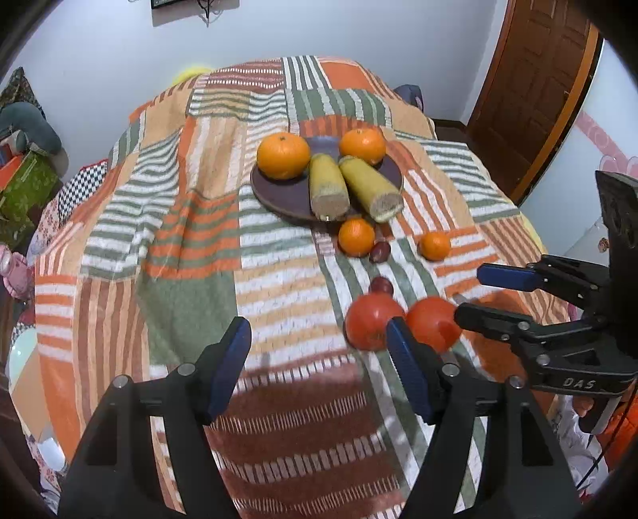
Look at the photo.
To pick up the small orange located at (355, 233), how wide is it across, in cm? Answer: Probably around 3.5 centimeters.
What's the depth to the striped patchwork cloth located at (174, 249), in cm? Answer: It's roughly 22.6 centimeters from the lens.
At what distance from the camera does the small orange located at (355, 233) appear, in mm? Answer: It's 230 millimeters away.
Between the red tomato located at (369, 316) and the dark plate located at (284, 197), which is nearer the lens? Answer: That would be the red tomato.
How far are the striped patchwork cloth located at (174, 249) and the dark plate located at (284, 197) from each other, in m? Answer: That's roughly 0.138 meters.
